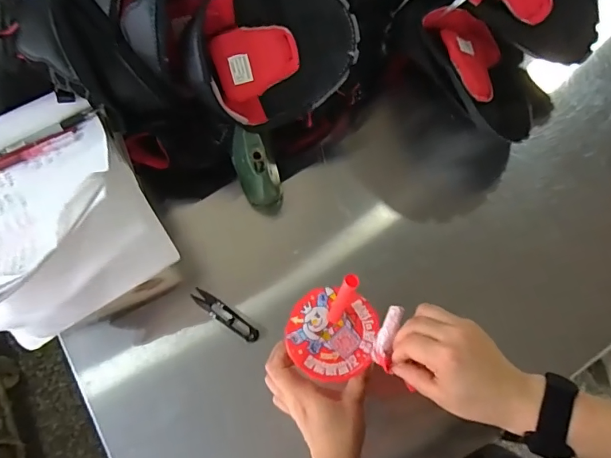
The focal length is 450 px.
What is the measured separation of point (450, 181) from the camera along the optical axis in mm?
674

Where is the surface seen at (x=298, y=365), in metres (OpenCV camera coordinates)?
(-0.005, 0.129, 0.426)

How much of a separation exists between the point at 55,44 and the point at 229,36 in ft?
0.61

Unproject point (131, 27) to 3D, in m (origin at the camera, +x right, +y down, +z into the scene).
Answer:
(-0.193, -0.224, 0.519)

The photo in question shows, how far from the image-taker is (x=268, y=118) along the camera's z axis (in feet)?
1.98

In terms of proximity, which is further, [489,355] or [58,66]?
[58,66]

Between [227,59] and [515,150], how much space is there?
0.41m

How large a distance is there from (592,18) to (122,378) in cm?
80.1

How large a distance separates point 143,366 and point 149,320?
0.06m

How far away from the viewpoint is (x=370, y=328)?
43.5 centimetres

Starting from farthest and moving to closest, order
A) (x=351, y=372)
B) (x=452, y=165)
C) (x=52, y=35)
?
(x=452, y=165) > (x=52, y=35) > (x=351, y=372)

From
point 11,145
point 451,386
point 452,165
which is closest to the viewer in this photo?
point 451,386

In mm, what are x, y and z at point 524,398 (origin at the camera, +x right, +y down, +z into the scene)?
(176, 136, 354)

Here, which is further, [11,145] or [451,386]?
[11,145]

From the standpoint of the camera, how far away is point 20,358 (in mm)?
1392

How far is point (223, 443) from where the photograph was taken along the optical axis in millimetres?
547

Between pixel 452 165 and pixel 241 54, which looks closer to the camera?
pixel 241 54

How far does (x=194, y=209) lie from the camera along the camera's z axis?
68.3 cm

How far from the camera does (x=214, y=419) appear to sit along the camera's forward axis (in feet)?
1.82

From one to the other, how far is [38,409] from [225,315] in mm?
1050

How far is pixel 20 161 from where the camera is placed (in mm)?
571

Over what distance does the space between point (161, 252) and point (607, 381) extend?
4.158ft

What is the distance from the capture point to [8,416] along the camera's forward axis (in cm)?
116.8
